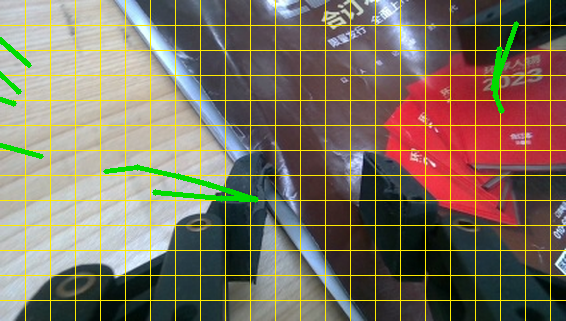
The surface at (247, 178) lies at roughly 8.2 centimeters from the camera.
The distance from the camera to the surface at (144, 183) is 11.0 centimeters.
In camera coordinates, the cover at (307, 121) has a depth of 11.8 centimeters.
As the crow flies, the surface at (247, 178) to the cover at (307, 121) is 4.6 centimeters.
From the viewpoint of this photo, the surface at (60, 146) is 11.1 centimeters away.
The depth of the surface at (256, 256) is 8.0 centimeters.
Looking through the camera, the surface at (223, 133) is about 10.9 centimeters away.
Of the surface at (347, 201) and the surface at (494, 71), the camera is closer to the surface at (347, 201).
